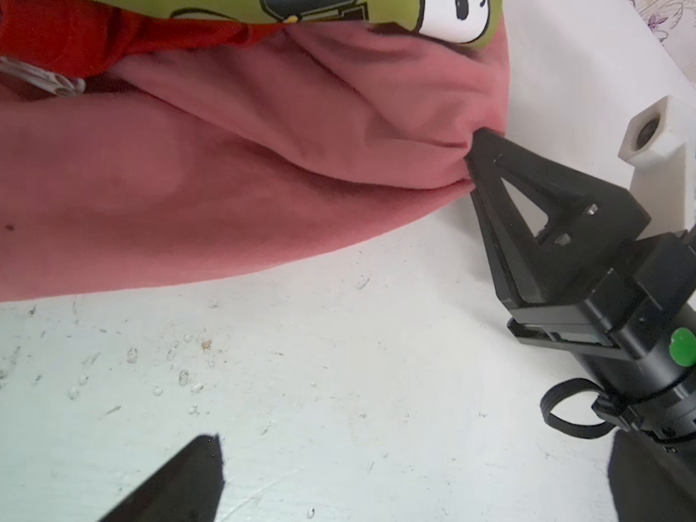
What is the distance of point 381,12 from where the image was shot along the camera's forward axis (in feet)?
0.52

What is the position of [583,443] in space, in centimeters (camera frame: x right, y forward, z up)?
(19.4, 31.1, -14.0)

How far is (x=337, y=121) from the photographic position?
190mm

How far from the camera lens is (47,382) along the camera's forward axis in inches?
7.06

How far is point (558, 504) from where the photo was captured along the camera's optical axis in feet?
0.98

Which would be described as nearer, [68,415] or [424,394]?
[68,415]

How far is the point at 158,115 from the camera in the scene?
17.4 cm

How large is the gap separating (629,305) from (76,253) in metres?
0.20

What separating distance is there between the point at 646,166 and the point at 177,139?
0.765ft

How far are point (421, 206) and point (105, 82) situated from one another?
14.3cm

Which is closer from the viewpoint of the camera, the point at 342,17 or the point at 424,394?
the point at 342,17

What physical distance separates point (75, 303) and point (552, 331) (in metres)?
0.20

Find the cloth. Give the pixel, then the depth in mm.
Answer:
[202, 186], 184 mm

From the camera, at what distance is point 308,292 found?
218 mm

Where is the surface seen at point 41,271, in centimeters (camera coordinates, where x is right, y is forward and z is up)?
(-10.2, 15.9, -0.2)

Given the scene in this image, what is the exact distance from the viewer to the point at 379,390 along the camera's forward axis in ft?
0.77

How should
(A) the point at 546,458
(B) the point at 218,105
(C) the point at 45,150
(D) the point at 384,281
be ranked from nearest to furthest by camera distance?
(C) the point at 45,150 → (B) the point at 218,105 → (D) the point at 384,281 → (A) the point at 546,458

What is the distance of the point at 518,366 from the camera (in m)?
0.28
